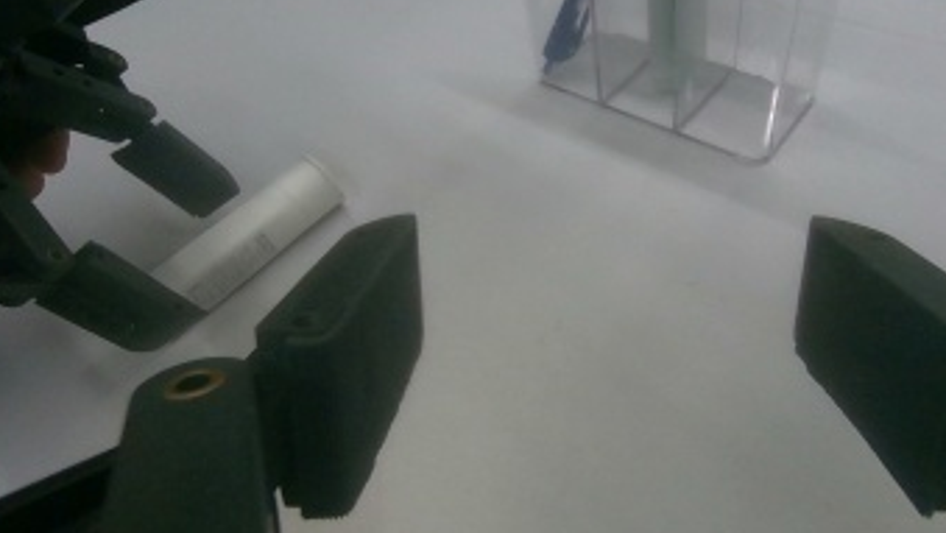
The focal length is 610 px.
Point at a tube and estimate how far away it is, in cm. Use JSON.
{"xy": [249, 233], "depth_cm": 24.0}
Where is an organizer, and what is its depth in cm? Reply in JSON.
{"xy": [774, 87], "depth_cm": 22.8}
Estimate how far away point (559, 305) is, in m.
0.224
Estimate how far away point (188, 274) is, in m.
0.228
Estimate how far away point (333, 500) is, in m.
0.070
